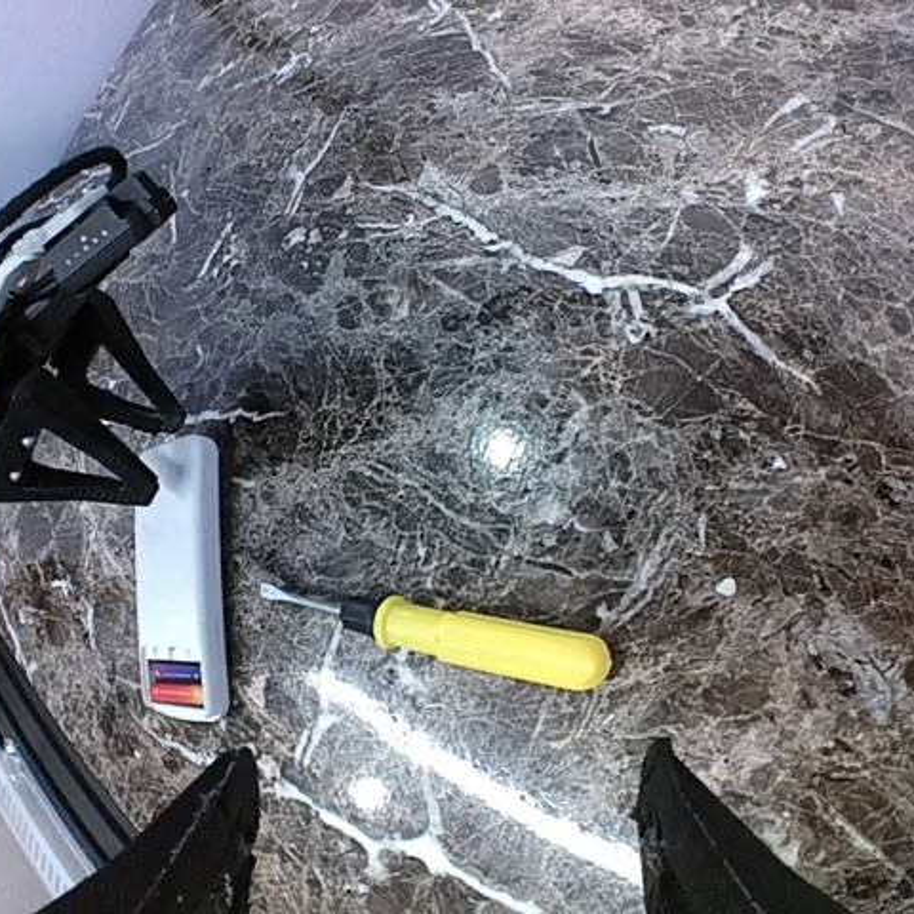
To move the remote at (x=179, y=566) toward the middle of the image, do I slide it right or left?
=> right
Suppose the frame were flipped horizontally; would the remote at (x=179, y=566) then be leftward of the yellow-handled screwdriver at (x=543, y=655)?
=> no
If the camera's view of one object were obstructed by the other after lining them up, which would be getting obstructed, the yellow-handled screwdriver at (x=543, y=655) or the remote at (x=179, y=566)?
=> the remote
